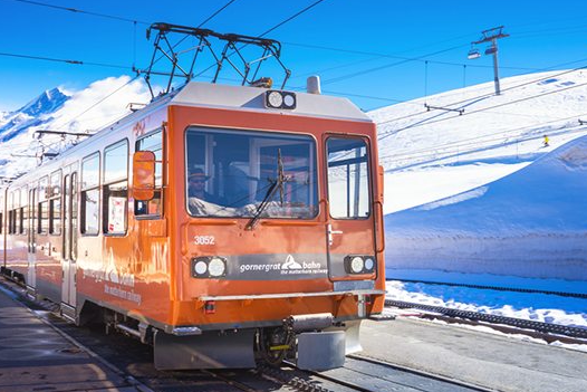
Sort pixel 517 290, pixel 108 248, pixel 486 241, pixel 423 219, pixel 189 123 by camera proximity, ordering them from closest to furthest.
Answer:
pixel 189 123, pixel 108 248, pixel 517 290, pixel 486 241, pixel 423 219

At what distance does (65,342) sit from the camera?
10.8m

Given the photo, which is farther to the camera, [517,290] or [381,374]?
[517,290]

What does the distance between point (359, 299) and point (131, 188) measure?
2.90 m

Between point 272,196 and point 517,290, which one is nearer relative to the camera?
point 272,196

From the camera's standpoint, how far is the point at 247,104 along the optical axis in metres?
7.69

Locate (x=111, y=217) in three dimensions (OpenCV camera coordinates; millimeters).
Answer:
(-2308, 268, 9050)

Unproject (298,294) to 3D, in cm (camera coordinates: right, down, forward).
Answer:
(5, 104, 756)

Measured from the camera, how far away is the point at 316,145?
8.01m

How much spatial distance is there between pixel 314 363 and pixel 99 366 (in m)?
3.02

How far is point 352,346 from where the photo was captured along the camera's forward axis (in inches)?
334

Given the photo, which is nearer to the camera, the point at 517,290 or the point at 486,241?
the point at 517,290

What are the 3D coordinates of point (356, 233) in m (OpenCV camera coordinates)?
(0.72, 0.43, 8.11)

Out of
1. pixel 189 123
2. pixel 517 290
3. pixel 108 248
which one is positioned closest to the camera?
pixel 189 123

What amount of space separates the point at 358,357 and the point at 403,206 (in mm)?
32946

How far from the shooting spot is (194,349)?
7.47 m

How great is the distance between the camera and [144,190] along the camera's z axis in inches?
284

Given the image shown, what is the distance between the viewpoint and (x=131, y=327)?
8.53 meters

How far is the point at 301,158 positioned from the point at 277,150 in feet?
1.03

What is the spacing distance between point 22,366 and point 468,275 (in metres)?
18.9

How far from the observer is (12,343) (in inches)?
418

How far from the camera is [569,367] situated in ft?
28.8

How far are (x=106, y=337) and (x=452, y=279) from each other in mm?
15431
